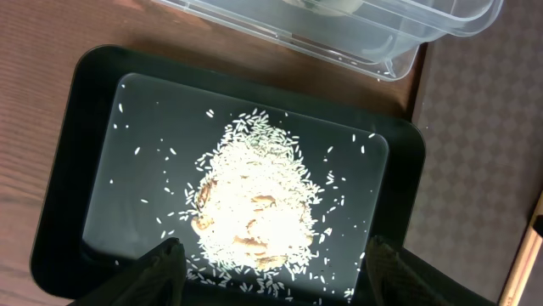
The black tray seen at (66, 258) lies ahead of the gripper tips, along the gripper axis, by 9.0 cm.
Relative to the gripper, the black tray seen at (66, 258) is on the left.
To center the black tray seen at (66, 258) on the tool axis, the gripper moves 16.8 cm left and 10.2 cm down.
